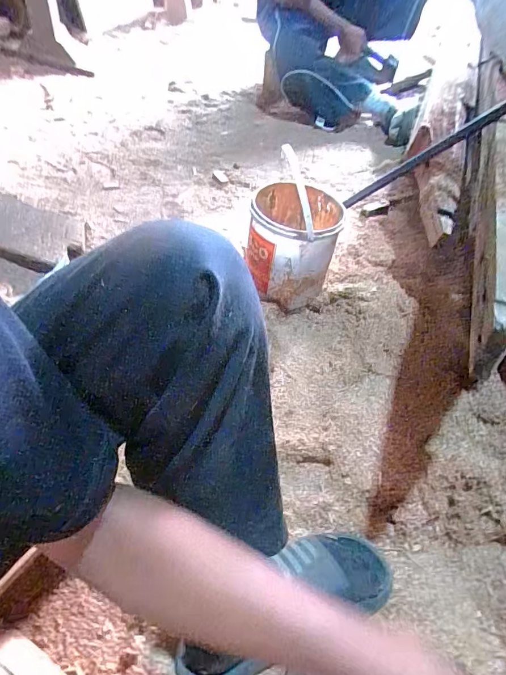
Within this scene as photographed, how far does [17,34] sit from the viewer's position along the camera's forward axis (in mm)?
1853

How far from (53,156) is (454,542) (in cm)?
150.8

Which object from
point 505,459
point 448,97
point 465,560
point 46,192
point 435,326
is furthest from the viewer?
point 46,192

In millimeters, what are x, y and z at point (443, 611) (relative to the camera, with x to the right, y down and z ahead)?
(241, 347, 520)

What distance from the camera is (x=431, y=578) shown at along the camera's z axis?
0.549 meters

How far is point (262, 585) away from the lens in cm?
26.2

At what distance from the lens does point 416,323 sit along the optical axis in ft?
2.539

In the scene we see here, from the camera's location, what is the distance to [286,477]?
0.628 m

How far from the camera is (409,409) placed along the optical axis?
712 millimetres

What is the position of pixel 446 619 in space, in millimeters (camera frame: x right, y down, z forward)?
(242, 352, 512)

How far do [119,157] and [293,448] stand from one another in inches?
44.29

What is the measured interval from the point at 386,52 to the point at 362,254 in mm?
1080

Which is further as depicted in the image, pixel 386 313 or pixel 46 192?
pixel 46 192

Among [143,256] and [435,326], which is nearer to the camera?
[143,256]

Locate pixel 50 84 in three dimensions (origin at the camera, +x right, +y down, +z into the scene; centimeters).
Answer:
(-87.9, -109.5, 177.8)

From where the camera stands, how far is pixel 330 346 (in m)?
0.807

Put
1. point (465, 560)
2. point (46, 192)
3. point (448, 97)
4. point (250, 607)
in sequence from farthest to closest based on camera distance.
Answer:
1. point (46, 192)
2. point (448, 97)
3. point (465, 560)
4. point (250, 607)

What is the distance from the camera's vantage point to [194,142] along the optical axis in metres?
1.395

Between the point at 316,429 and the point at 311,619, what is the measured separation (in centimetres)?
43.3

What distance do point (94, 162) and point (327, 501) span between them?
1.186m

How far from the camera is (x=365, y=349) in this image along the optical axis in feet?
2.570

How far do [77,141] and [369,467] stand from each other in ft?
4.394

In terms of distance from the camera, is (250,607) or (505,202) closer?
(250,607)
